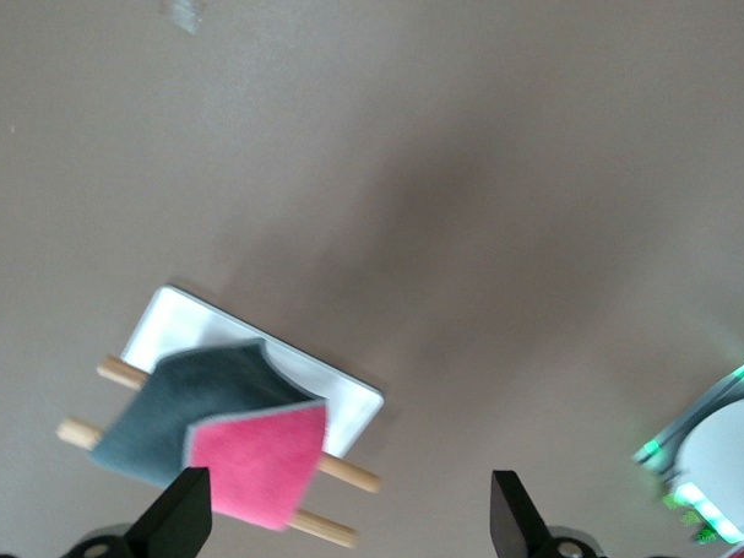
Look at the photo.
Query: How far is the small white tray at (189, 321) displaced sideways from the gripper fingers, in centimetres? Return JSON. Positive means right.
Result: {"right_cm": -17.2}
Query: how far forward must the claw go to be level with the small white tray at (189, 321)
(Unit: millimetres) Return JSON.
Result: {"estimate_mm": 285}
